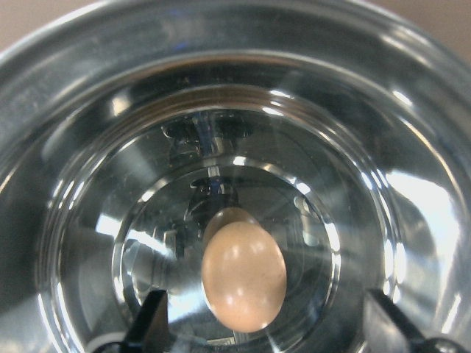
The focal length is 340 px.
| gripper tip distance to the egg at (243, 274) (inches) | 0.6 |
